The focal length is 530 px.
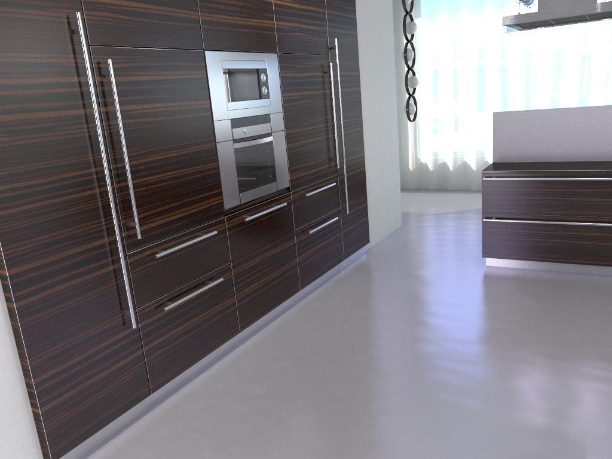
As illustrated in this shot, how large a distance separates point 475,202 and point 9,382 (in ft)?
20.1

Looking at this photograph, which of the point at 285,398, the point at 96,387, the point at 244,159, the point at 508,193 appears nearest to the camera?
the point at 96,387

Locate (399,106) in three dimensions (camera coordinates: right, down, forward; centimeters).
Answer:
(144, -190, 817)

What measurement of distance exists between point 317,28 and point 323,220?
5.07 ft

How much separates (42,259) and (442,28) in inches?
269

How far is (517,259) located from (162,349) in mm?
3044

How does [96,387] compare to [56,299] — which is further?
[96,387]

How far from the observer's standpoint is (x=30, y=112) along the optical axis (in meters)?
2.20

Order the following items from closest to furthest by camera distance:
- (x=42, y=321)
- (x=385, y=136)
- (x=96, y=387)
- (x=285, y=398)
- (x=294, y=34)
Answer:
(x=42, y=321)
(x=96, y=387)
(x=285, y=398)
(x=294, y=34)
(x=385, y=136)

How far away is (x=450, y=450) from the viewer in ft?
7.79

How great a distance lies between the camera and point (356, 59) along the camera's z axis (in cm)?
488

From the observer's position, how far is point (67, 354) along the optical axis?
94.7 inches

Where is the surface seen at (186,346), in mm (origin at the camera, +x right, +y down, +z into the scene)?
(-698, 684, 3085)

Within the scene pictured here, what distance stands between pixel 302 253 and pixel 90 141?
208 centimetres

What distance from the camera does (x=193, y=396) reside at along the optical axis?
9.85ft

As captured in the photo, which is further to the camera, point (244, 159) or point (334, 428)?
point (244, 159)

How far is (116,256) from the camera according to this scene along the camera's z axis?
2617mm

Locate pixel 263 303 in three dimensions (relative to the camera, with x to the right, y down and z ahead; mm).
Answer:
(-299, 524, 3761)

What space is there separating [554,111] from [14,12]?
13.2 ft

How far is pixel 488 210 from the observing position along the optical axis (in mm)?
4500

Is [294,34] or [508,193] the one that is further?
[508,193]

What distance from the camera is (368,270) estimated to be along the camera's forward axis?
4.84 m

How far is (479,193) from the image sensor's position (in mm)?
7705
